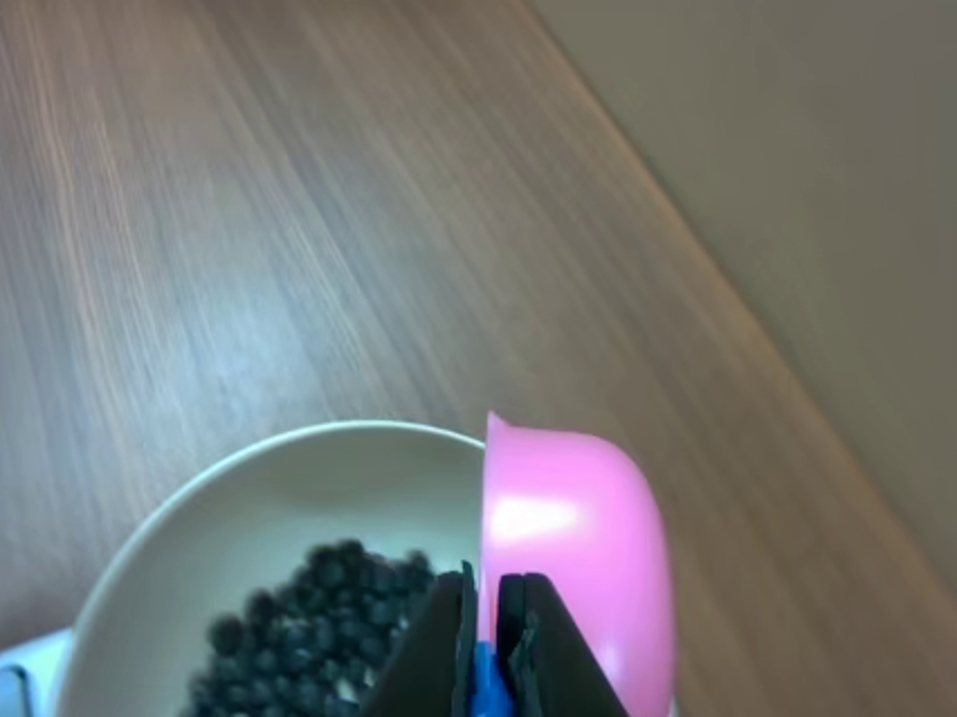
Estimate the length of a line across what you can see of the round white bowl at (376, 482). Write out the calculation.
Physical size ≈ 13.3 cm
Edge pixels: (60, 685), (473, 439)
Size in pixels = √((473 - 60)² + (685 - 439)²) = 481 px
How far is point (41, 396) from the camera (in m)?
0.32
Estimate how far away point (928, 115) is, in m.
0.35
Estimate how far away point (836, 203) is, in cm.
40.4
